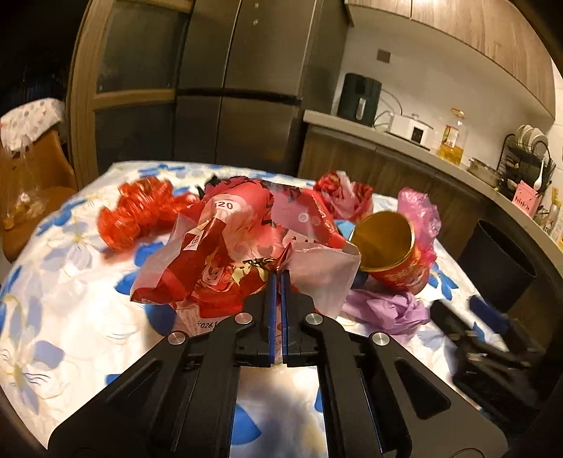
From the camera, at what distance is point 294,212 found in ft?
0.479

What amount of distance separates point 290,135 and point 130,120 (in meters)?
0.836

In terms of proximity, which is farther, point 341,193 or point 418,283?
point 341,193

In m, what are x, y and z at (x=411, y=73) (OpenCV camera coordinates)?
(0.866, -0.983, 0.937)

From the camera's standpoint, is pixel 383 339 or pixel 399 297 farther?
pixel 399 297

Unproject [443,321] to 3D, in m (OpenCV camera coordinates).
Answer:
(0.118, 0.070, 0.108)

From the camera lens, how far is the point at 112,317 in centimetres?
11.9

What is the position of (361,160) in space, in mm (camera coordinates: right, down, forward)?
(359, -277, 861)

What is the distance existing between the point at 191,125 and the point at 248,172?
774 millimetres

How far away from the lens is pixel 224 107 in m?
0.861

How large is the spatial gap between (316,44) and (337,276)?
96.7 cm

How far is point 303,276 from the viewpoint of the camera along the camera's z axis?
12.5 cm

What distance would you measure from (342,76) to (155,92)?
1164mm

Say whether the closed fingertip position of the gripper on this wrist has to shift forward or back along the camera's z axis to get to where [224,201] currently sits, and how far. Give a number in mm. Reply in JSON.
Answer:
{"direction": "back", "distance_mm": 26}

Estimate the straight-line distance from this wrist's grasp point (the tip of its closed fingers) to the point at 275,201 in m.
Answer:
0.053

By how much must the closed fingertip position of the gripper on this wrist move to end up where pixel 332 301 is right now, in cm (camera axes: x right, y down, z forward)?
(3.6, 1.6, 0.3)

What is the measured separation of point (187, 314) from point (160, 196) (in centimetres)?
14.4

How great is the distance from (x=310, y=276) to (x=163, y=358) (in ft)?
0.307

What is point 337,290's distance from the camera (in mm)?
132

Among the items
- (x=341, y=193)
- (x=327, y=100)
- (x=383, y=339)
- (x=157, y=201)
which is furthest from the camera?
(x=327, y=100)

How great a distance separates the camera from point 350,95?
3.226 ft

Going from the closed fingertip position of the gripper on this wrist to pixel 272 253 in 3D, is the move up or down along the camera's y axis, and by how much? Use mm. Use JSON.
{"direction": "up", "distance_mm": 18}

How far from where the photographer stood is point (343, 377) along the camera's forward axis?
4.9cm

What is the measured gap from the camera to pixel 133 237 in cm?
17.3

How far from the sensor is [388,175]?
32.81 inches

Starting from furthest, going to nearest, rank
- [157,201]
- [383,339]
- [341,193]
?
[341,193], [157,201], [383,339]

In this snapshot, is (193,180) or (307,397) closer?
(307,397)
